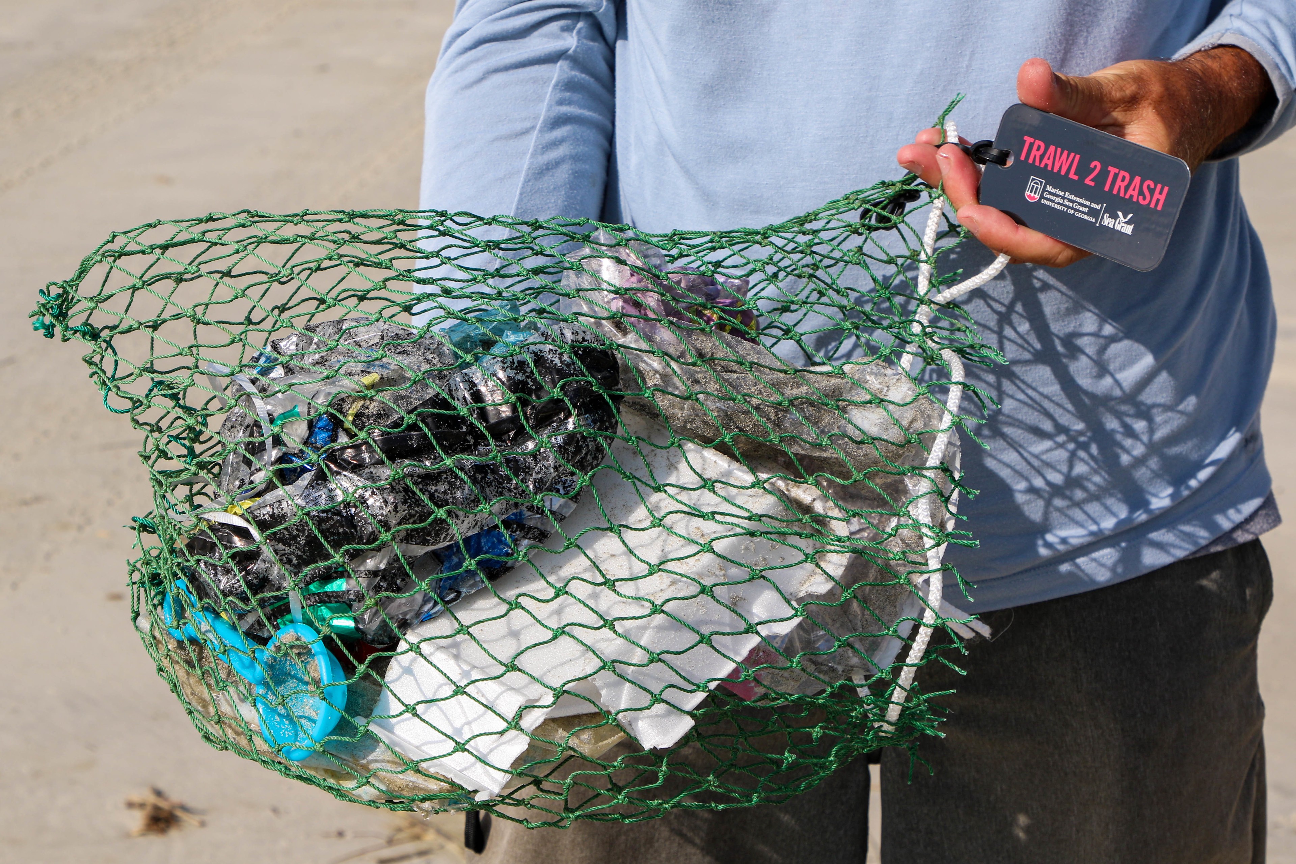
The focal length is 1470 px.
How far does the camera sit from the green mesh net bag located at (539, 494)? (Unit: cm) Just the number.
65.3
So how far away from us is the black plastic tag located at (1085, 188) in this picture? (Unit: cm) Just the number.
66.9
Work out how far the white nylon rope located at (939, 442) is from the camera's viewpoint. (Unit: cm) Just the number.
65.8
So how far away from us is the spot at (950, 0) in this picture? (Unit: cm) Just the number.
71.9
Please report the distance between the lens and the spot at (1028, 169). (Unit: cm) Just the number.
67.7
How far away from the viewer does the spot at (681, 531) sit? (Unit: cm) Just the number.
67.7
